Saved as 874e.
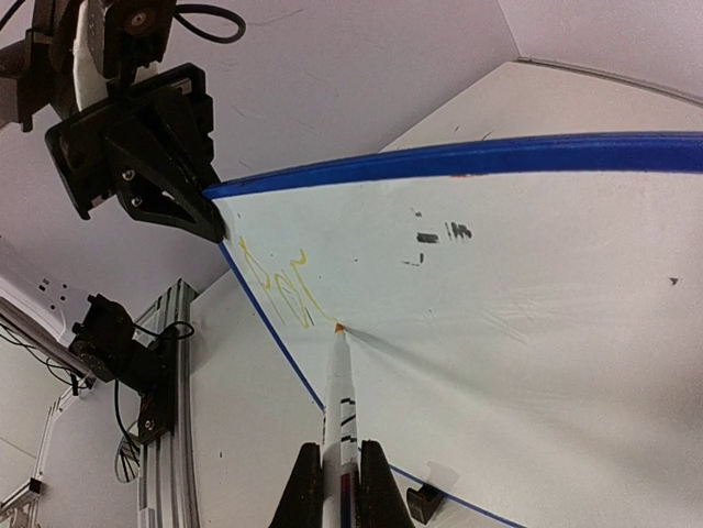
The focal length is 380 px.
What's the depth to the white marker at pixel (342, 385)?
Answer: 12.0 cm
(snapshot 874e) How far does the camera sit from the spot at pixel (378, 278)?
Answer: 11.7 cm
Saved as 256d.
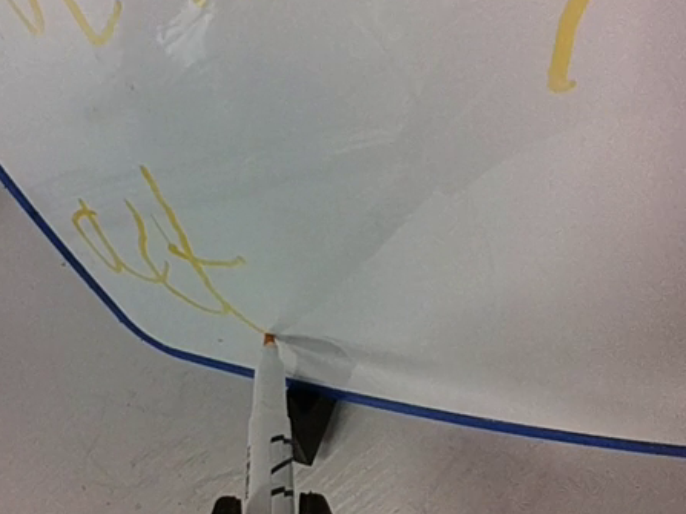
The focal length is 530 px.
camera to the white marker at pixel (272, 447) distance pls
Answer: 11.0 cm
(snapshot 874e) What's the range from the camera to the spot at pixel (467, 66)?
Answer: 57.3 cm
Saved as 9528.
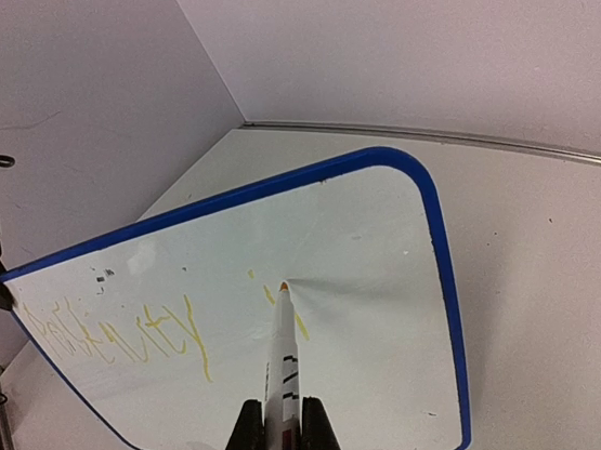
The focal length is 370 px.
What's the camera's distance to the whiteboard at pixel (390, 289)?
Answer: 14.7 cm
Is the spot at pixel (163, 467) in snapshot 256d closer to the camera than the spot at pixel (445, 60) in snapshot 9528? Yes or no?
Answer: yes
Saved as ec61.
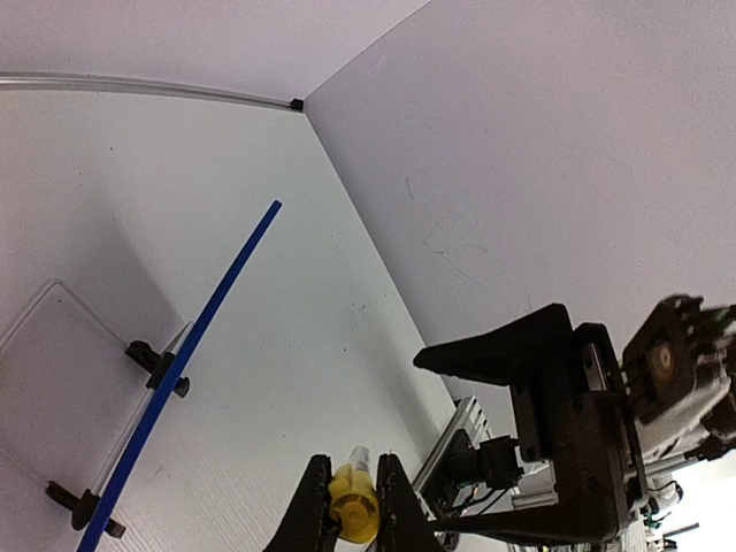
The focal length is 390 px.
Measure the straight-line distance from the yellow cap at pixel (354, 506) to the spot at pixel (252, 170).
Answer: 57.7 cm
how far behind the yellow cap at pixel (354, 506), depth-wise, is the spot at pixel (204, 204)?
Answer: 41.0 cm
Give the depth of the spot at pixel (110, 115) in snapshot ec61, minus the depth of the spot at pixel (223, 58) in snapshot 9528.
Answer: -29.3 cm
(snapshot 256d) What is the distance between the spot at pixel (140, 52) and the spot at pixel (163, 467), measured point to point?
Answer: 17.5 cm
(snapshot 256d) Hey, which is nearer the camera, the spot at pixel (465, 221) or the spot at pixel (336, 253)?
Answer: the spot at pixel (465, 221)
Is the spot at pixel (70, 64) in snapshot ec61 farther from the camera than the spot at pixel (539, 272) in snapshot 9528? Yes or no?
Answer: yes
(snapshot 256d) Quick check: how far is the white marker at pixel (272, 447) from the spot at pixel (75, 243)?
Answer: 9.8 cm
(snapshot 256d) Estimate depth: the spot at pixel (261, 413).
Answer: 12.0 cm
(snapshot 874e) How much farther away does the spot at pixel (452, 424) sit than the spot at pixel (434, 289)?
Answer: 4.1 cm
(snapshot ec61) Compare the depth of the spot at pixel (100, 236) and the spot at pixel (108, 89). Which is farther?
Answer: the spot at pixel (108, 89)
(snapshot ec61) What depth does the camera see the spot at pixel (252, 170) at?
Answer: 58.8 cm
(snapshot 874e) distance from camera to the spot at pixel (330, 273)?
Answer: 13.4 cm
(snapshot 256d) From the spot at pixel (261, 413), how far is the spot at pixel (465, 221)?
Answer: 6.7 cm
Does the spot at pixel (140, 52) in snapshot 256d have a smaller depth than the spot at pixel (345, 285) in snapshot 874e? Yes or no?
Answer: yes
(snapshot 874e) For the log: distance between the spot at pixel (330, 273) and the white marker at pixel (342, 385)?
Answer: 3.9 cm
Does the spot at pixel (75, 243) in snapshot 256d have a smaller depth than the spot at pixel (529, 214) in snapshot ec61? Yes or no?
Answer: yes
